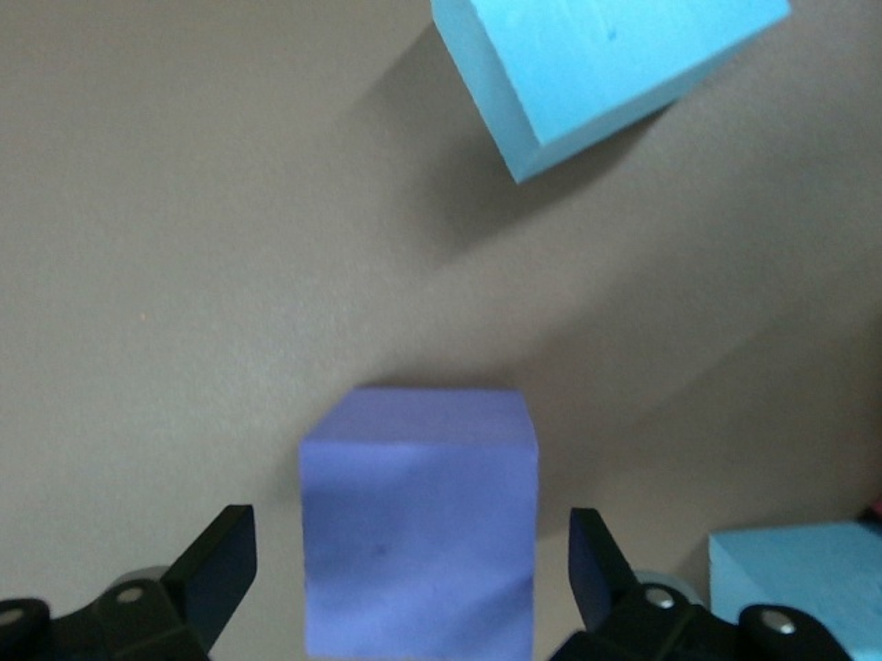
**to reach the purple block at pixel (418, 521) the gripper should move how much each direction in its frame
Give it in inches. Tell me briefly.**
0.1 inches right, 0.8 inches up and 1.2 inches back, gripper frame.

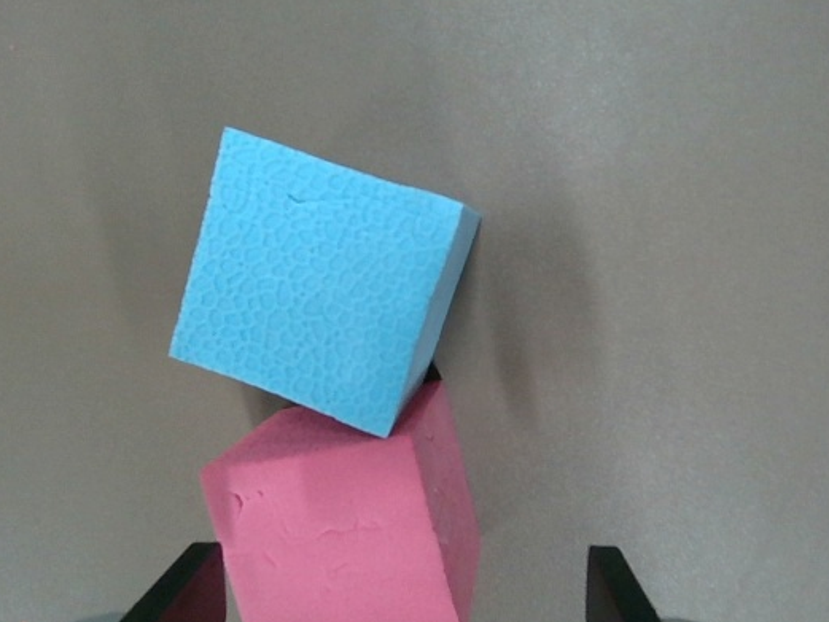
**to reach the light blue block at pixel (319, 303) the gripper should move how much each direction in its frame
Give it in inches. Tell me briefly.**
0.8 inches left, 2.9 inches up and 0.5 inches back, gripper frame.

